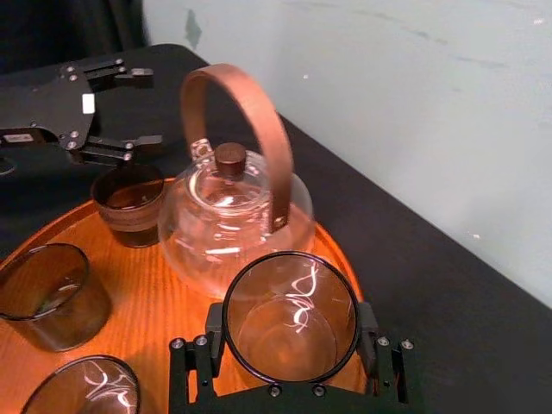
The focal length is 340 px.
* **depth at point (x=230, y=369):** 0.268m
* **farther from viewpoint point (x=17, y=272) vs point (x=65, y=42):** point (x=65, y=42)
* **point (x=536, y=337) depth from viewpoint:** 0.299m
